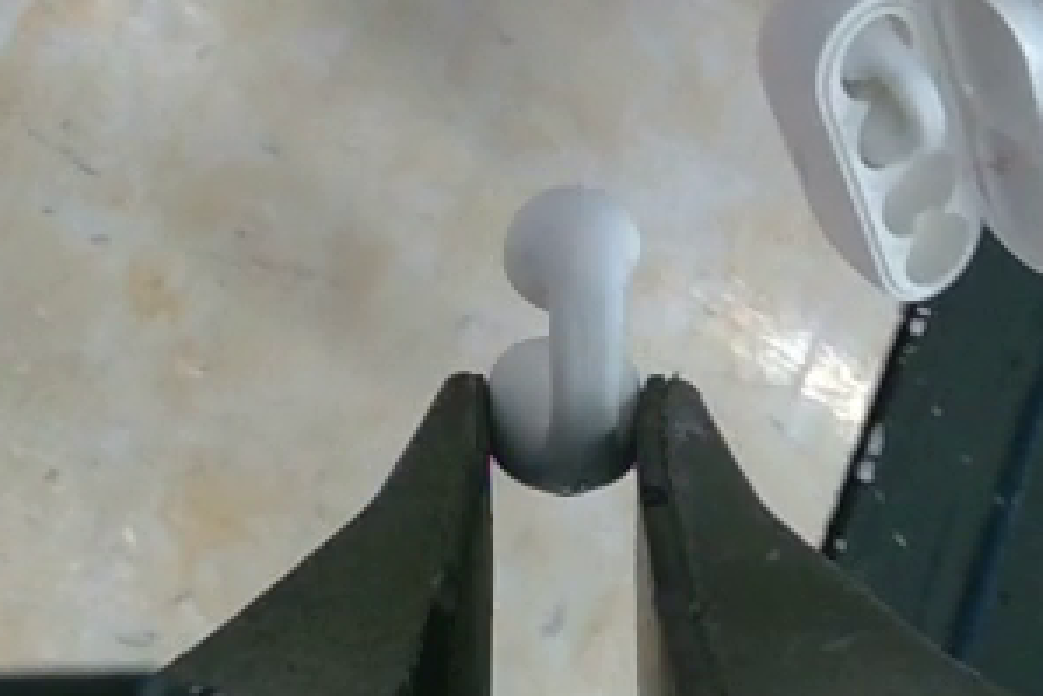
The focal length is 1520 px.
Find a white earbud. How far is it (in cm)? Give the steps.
Pixel: (565, 382)
Edges: (560, 491), (568, 187)
Size in pixels = sqrt((568 - 560)^2 + (491 - 187)^2) = 304 px
Real size ≈ 3.0 cm
Distance = focal length * real size / size in pixels = 1520 * 3.0 / 304 = 15.0 cm
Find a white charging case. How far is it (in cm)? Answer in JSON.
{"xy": [915, 64], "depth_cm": 23.8}
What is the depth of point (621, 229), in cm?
15.4
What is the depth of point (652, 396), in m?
0.142
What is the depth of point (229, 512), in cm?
32.7
